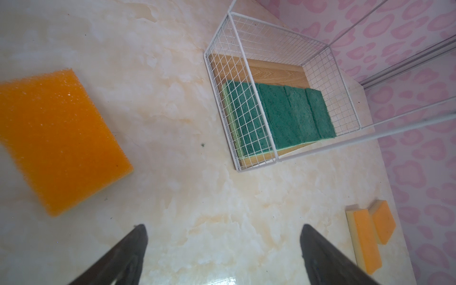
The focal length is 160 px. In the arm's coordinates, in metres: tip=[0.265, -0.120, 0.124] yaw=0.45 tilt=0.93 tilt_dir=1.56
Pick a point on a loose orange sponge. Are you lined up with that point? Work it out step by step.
Loose orange sponge: pixel (56, 145)
Spot straight below the gripper: (170, 218)
Offset right in the picture ≈ -0.111 m
Offset up in the picture ≈ 0.062 m
Picture right, in the arm's axes = (cos(yaw), sin(yaw)) = (cos(0.45), sin(0.45)) = (0.900, 0.435)
Picture up, in the arm's axes = (-sin(yaw), cos(yaw)) = (-0.435, 0.900)
Move = offset right × picture right + offset up × picture up = -0.111 × (0.900, 0.435) + 0.062 × (-0.435, 0.900) = (-0.127, 0.008) m
Goal = tip + move = (0.265, -0.120) + (-0.127, 0.008) = (0.138, -0.112) m
Length of the move = √((-0.127)² + 0.008²) = 0.127 m
Lined up (within 0.02 m)? 0.127 ≥ 0.02, so no
